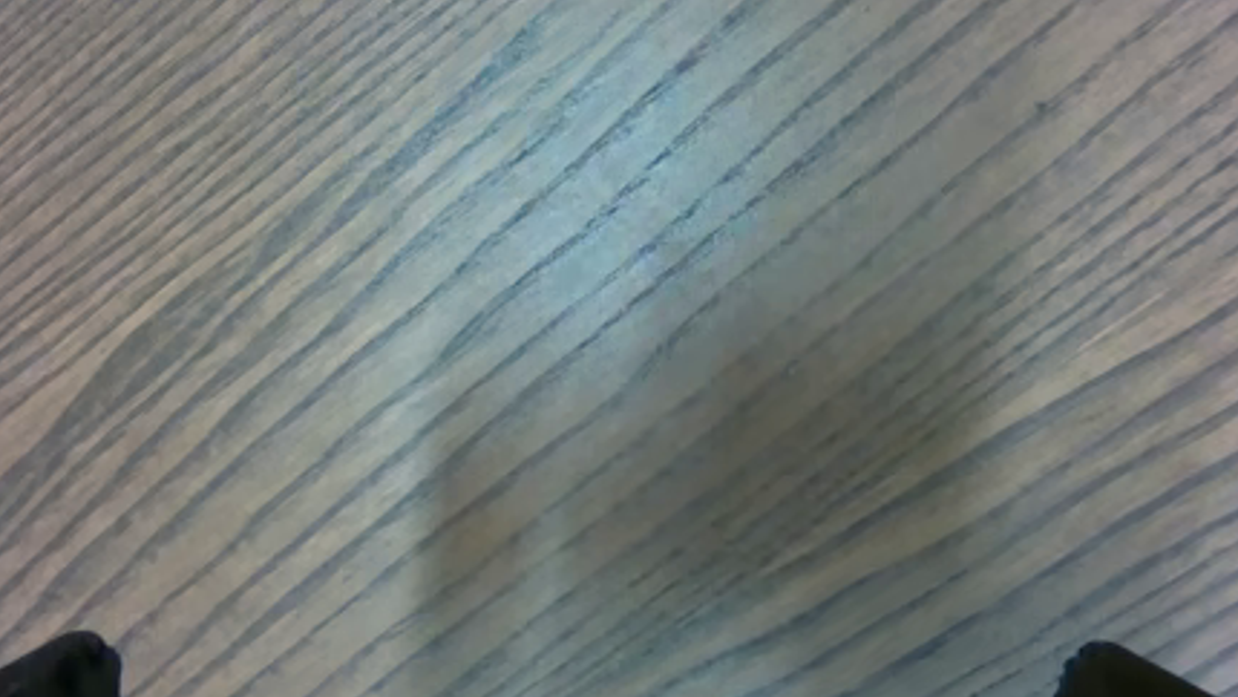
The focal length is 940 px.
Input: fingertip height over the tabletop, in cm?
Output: 9.9
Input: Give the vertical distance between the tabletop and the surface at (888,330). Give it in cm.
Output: 0.0
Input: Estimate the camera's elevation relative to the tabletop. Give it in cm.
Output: 19.1
